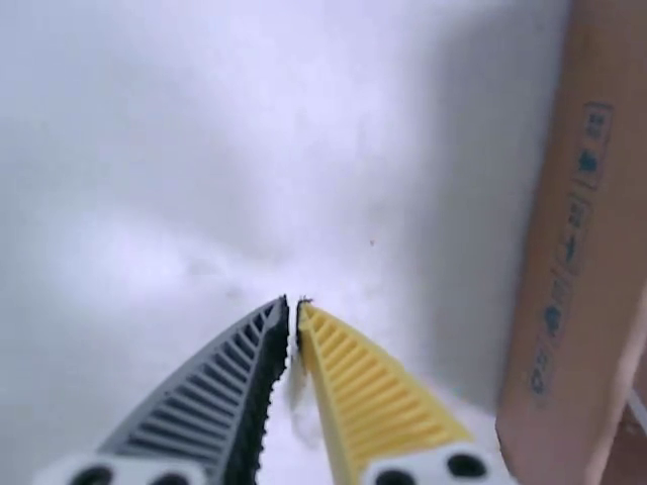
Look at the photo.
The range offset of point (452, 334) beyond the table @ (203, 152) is 22 millimeters.
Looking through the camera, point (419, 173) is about 143 millimeters away.
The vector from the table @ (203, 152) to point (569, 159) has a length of 105 millimeters.
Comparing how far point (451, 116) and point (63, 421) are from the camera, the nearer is point (451, 116).
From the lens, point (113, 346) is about 167 millimeters away.
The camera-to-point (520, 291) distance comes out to 155 millimeters.
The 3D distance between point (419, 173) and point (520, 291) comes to 54 millimeters.
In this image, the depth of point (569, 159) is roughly 123 millimeters.
